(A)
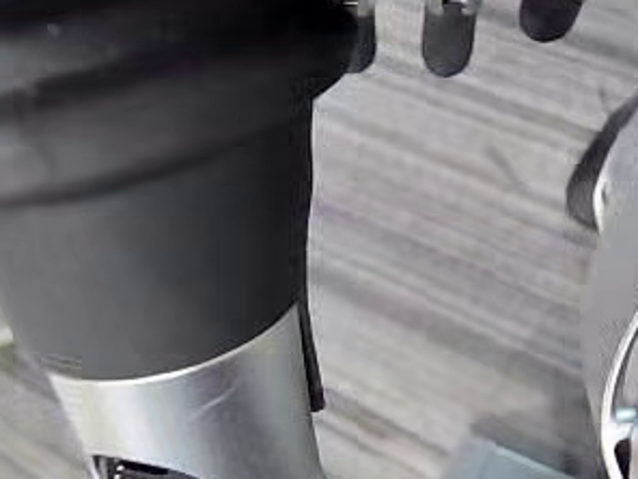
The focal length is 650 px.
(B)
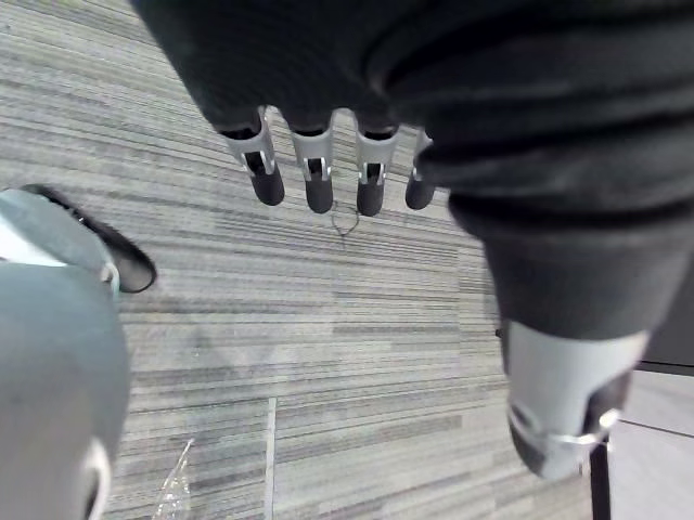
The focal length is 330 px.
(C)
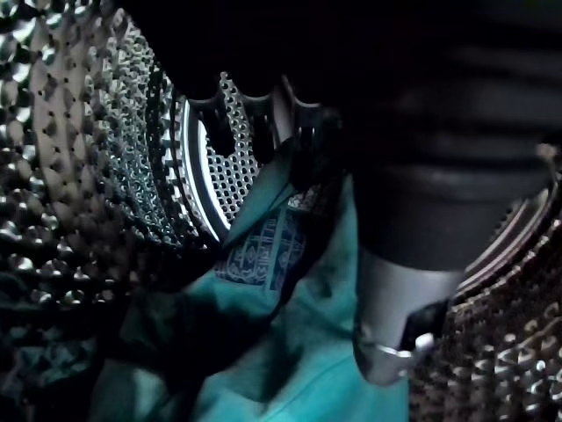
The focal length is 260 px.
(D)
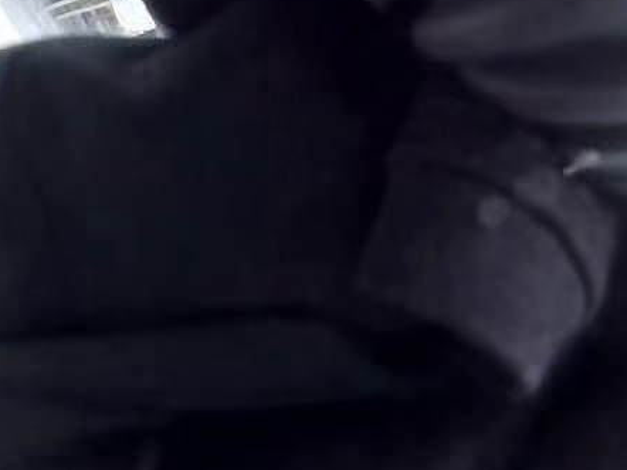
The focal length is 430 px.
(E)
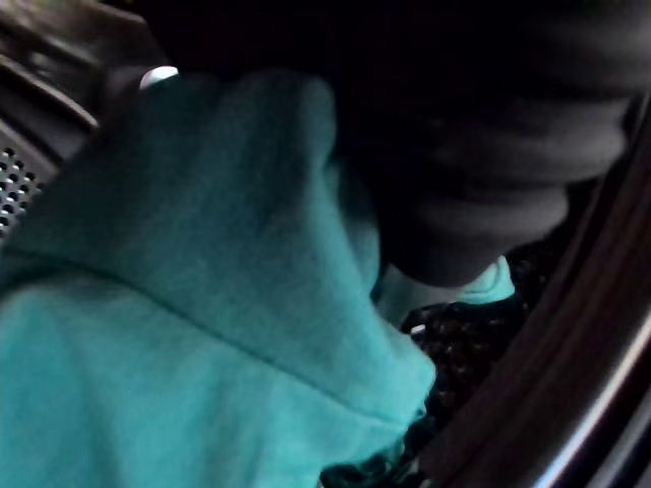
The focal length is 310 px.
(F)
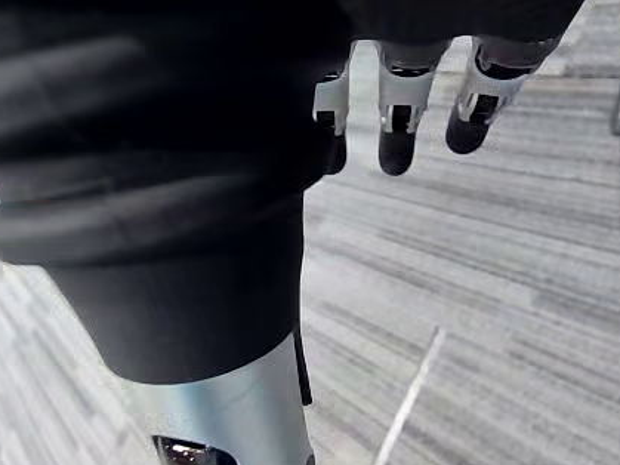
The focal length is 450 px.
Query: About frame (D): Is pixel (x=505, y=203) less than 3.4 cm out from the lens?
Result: No
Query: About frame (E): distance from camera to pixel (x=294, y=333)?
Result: That's 6.1 cm.
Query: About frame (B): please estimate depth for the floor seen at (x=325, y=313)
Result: I'd estimate 57.3 cm.
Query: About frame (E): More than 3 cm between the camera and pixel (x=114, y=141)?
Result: Yes
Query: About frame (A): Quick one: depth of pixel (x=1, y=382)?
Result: It's 86.8 cm away.
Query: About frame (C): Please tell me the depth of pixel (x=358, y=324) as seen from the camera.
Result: Depth: 8.8 cm.
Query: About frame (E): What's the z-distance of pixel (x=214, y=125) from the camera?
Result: Maybe 6.0 cm.
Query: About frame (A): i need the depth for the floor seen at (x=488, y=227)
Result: It's 59.2 cm away.
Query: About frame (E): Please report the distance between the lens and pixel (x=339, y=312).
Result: The camera is 6.1 cm from pixel (x=339, y=312).
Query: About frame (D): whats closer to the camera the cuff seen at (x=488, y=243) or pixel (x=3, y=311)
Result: The cuff seen at (x=488, y=243) is the nearer one.
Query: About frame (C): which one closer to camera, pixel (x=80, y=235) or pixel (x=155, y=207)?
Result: I'd say pixel (x=80, y=235).
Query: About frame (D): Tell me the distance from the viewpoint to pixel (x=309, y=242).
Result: I'd estimate 7.5 cm.
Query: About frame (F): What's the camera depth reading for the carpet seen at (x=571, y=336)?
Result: That's 41.7 cm.
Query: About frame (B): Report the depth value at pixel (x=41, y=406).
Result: Maybe 15.8 cm.
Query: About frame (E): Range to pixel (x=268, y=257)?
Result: I'd say 6.1 cm.
